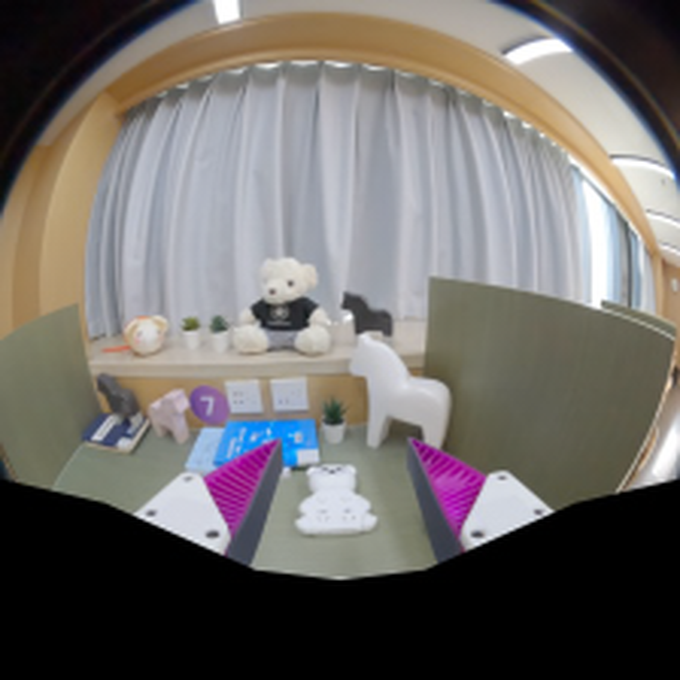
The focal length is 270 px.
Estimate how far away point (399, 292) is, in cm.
108.8
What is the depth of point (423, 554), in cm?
30.4
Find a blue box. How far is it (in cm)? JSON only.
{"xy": [299, 438], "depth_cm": 58.9}
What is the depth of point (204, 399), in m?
0.615
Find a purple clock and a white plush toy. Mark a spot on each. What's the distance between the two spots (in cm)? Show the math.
Purple clock: pixel (207, 405), depth ~ 62.0 cm
White plush toy: pixel (283, 317), depth ~ 66.8 cm
Difference in the image plane ~ 30.6 cm
Depth difference = 66.8 - 62.0 = 4.8 cm
Distance = sqrt(difference in the image plane**2 + depth difference**2) = sqrt(30.6**2 + 4.8**2) = 31.0 cm
